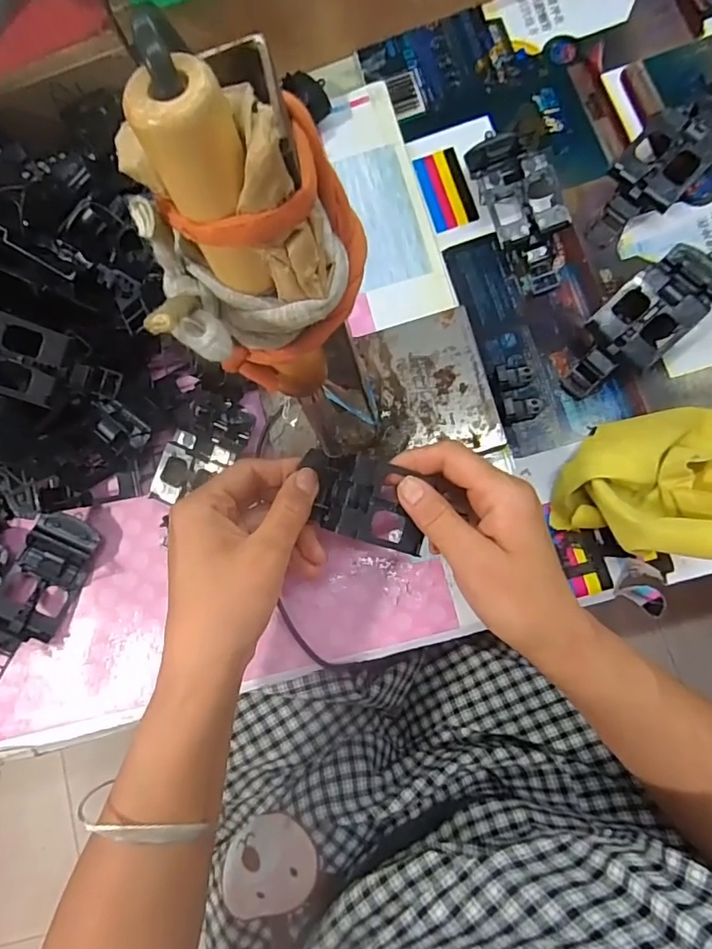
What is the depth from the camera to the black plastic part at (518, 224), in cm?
35.9
